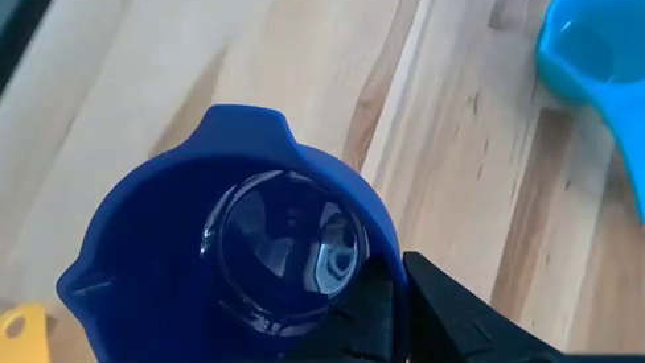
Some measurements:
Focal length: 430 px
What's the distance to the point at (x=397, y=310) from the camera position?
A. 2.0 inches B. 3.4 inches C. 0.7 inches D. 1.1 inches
B
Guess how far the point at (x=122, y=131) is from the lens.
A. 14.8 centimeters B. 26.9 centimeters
B
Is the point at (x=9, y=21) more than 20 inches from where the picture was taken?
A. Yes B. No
B
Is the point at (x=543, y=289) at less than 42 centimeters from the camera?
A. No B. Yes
B
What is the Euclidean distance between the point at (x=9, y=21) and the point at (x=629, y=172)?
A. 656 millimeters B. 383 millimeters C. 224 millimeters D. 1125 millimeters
B
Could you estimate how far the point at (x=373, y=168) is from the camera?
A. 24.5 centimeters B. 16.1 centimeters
A
